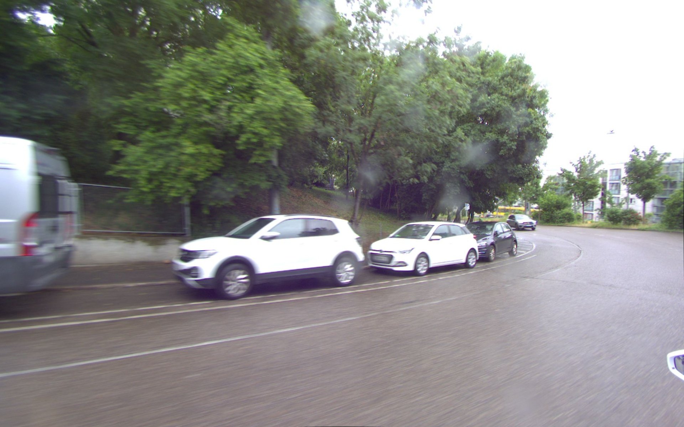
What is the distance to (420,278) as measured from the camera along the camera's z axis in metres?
9.58

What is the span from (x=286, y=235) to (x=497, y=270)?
6.38 meters

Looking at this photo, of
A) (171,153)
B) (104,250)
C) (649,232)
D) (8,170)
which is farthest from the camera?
(649,232)

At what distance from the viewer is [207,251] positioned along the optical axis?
6.29 meters

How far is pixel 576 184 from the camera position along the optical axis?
130 ft

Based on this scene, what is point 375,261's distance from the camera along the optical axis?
9.83m

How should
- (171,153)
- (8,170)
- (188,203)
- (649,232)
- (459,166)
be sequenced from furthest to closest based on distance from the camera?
(649,232) > (459,166) > (188,203) > (171,153) > (8,170)

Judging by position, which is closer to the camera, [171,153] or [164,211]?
[171,153]

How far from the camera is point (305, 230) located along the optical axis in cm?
745

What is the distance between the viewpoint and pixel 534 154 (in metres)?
22.6

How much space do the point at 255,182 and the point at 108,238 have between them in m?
3.78

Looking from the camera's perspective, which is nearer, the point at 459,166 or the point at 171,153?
the point at 171,153

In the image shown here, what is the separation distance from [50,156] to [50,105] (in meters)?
3.59

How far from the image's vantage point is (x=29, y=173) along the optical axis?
498cm

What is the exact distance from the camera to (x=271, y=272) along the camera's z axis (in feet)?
22.7

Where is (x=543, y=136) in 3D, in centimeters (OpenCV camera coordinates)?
(971, -372, 1710)

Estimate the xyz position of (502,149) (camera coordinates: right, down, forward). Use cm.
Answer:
(773, -312, 1714)

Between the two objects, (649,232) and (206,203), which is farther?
(649,232)

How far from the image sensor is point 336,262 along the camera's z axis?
25.4ft

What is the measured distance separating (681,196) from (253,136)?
30881 mm

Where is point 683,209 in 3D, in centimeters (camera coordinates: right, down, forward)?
(2431, -46, 2513)

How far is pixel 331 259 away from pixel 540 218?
47.8 m

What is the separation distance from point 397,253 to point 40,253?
7.40 metres
